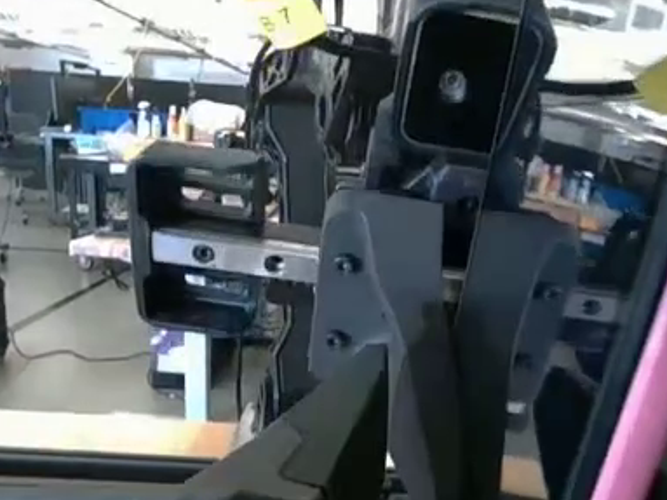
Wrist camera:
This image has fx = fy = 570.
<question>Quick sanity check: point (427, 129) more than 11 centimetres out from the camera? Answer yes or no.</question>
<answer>yes</answer>
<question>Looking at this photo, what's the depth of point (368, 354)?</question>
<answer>10.0 centimetres</answer>
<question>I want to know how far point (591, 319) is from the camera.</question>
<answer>13.6 centimetres</answer>
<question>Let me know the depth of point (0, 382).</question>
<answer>259.3 centimetres</answer>
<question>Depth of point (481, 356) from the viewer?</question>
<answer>12.9 centimetres</answer>
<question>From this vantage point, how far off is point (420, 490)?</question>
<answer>11.3 centimetres</answer>
